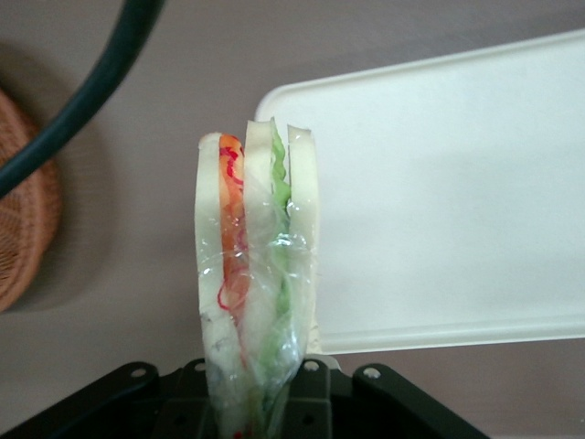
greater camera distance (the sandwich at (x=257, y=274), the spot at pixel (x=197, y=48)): the spot at pixel (x=197, y=48)
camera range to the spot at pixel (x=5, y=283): 13.5 in
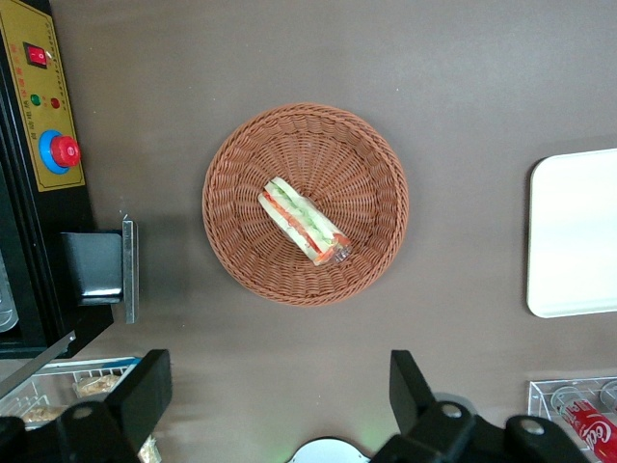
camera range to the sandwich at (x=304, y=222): 19.6 in
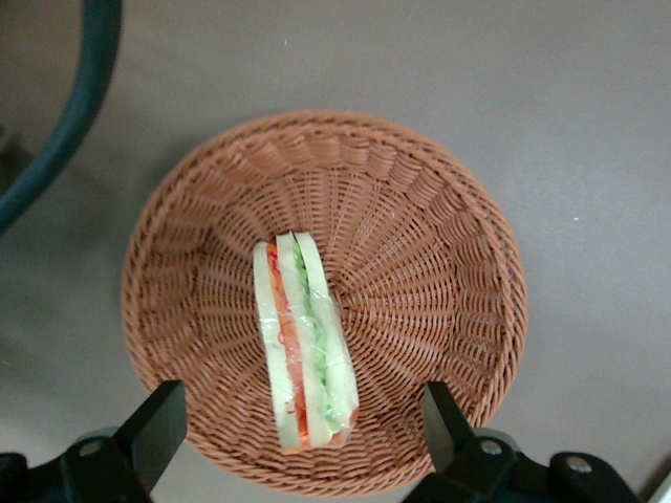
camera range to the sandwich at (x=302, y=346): 10.2 in
